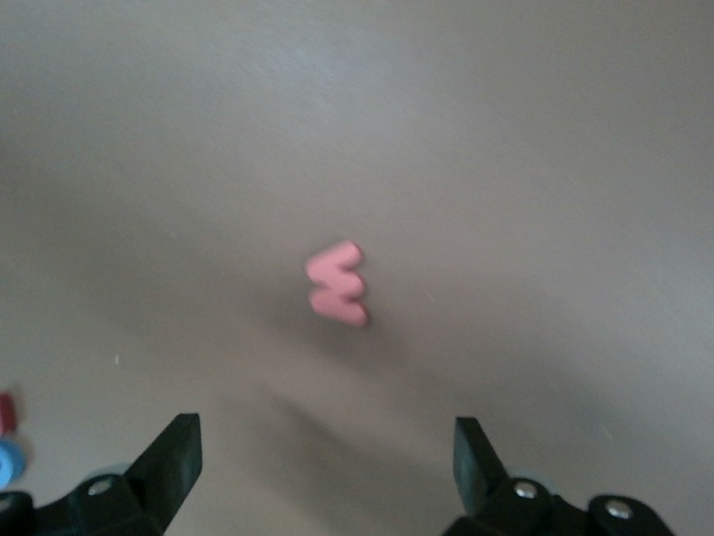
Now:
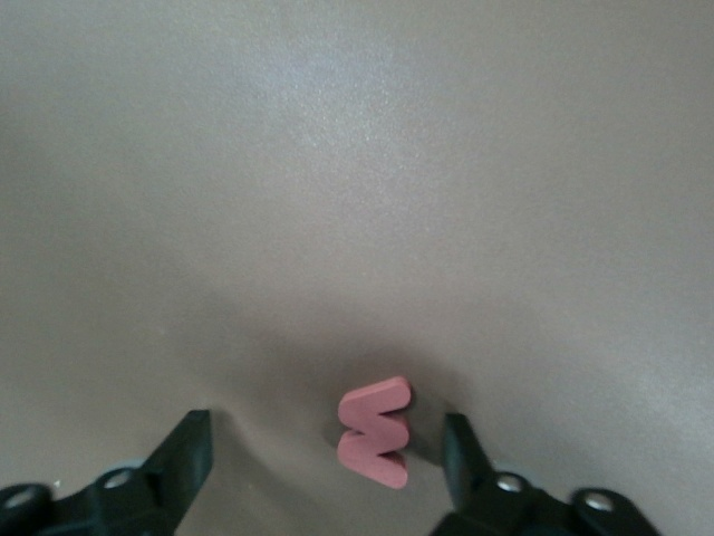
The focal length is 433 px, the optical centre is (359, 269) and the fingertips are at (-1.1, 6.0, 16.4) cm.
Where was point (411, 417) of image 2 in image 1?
[365, 272]
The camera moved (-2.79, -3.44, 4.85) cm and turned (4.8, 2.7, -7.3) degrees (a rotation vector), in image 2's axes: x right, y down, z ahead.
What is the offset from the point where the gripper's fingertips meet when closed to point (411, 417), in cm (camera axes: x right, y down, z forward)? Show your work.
Match in image 1: (365, 272)
Lens distortion: small
With the camera's turn undone = (365, 272) rotated by (-4.8, -2.7, 7.3) degrees = (342, 308)
Shift in y = 308 - 417 = -109 px
Pixels from centre = 308 - 269 = 39 px
Depth = (focal length · move down - pixels from centre · move ahead) / shift = (433 · (-3.44) - 39 · 4.85) / (-109) = (-1489.52 - 189.15) / (-109) = -1678.67 / (-109) = 15.4 cm
Right of the camera = (x - centre x) · depth / focal length = (411 - 359) · 15.4 / 433 = 1.8 cm
Down from the camera = (y - centre y) · depth / focal length = (417 - 269) · 15.4 / 433 = 5.3 cm
From the fingertips = (right, down, depth) - fingertips = (1.8, 5.3, 15.4) - (-1.1, 6.0, 16.4) = (2.9, -0.7, -1.0) cm
Between the fingers? maybe
